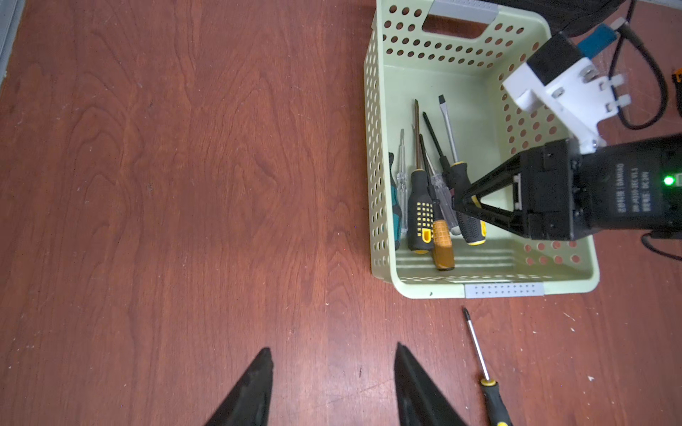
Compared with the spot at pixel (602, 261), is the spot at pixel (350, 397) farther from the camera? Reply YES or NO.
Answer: NO
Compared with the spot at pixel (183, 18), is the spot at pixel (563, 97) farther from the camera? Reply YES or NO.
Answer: NO
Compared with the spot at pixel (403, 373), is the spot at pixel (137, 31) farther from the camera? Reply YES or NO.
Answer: YES
